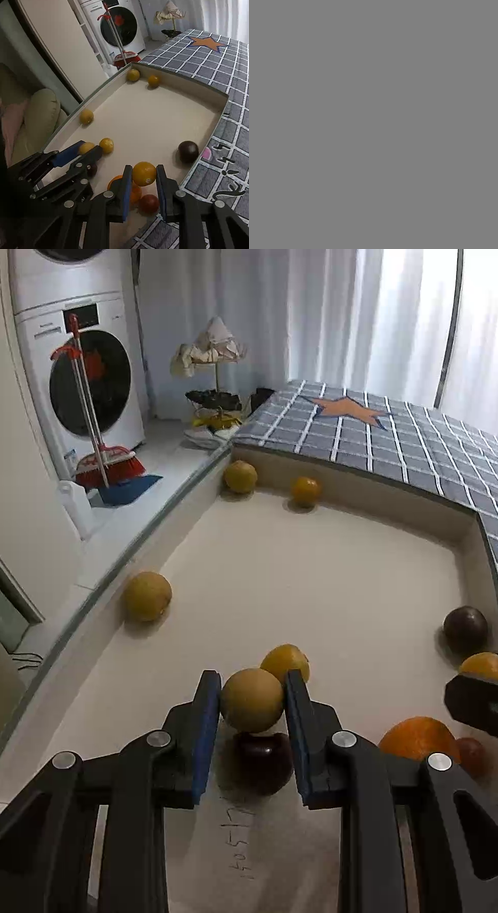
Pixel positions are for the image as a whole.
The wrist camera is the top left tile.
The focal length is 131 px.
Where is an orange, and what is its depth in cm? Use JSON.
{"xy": [144, 173], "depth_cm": 10.7}
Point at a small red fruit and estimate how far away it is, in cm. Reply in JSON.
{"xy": [149, 204], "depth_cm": 12.6}
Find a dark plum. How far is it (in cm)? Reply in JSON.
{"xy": [188, 151], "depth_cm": 14.6}
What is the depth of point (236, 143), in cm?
15.2
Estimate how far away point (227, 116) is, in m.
0.177
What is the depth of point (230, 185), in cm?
12.9
